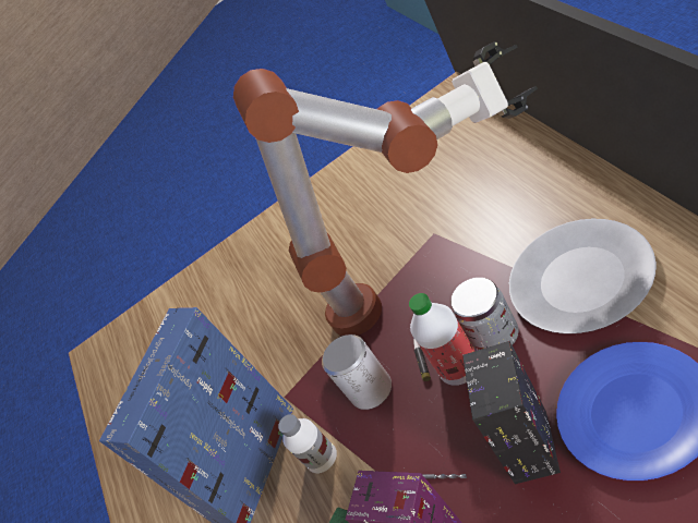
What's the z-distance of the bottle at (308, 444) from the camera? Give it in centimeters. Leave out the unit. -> 112.3
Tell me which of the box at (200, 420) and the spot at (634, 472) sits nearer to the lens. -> spot at (634, 472)
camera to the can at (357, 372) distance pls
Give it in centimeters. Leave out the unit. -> 114.0
